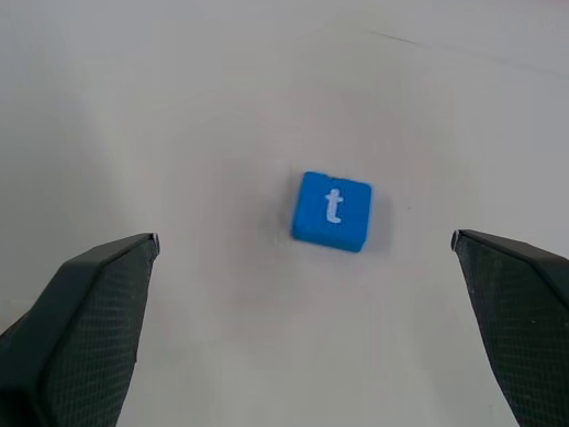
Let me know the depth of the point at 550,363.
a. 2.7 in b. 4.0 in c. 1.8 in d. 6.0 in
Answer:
a
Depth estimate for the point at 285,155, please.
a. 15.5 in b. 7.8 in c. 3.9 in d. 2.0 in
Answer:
b
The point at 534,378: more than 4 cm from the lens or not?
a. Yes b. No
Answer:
a
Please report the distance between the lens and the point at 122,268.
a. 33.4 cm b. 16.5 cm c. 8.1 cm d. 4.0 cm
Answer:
c
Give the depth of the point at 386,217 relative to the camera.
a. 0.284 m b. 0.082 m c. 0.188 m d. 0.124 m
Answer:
c
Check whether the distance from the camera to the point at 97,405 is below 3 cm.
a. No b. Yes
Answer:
a
